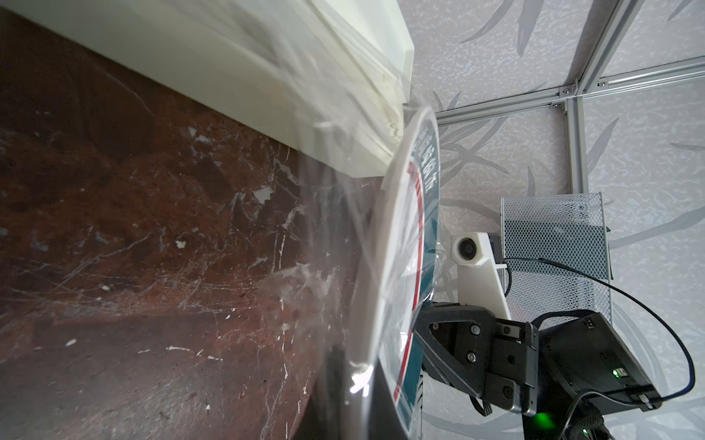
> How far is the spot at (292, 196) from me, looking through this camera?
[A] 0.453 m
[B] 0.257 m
[B]
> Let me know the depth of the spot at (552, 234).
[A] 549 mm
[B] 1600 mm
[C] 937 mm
[A]
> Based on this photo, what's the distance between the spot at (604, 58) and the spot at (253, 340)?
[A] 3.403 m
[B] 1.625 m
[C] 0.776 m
[C]
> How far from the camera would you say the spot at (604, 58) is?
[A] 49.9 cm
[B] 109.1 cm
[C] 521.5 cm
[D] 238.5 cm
[A]
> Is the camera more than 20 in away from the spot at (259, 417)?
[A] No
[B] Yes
[A]
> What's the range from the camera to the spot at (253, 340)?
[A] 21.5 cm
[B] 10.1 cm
[A]
